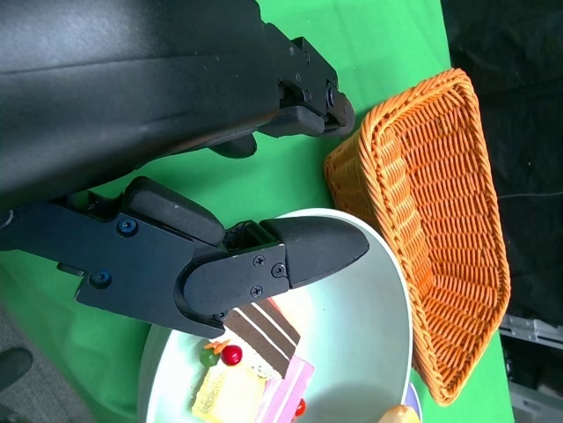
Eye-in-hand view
The Euclidean distance from point 544,62 to the basket near 432,221 measures 518mm.
The Euclidean distance from point 521,145 to point 312,180 measures 666mm.
The Euclidean distance from point 410,53 to point 420,22 measures 52mm.
The Euclidean distance from point 44,320 to point 365,122 measures 244mm.
By my estimate, point 312,180 is 329mm from the camera.
Comparing point 365,122 and point 420,22, the more distant object is point 420,22.
